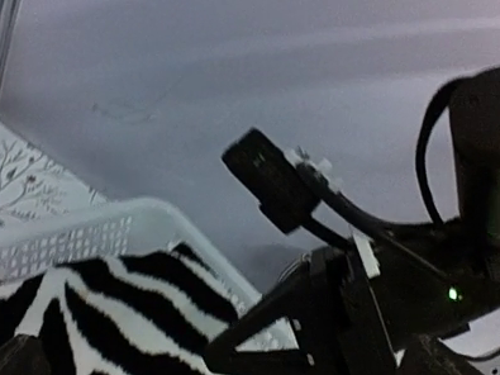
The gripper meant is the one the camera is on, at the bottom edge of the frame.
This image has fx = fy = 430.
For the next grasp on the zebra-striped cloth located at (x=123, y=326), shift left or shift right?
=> Left!
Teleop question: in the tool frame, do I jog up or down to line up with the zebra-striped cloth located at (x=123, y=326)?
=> Shift down.
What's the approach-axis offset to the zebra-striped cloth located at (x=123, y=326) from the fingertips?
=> That'd be 0.150 m.
